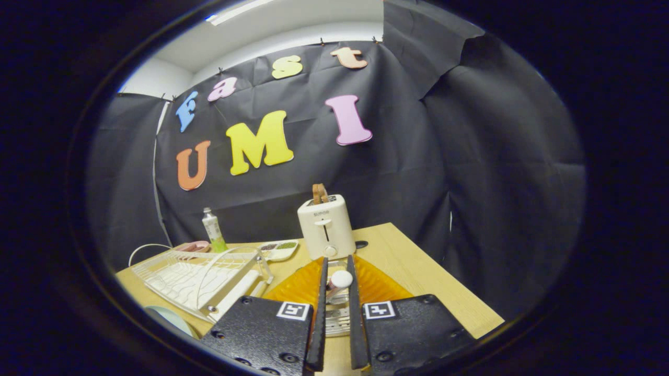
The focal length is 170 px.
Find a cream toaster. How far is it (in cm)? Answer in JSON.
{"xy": [324, 217], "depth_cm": 36.0}
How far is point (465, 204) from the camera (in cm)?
57.5
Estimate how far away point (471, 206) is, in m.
0.538
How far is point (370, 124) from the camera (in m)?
0.703
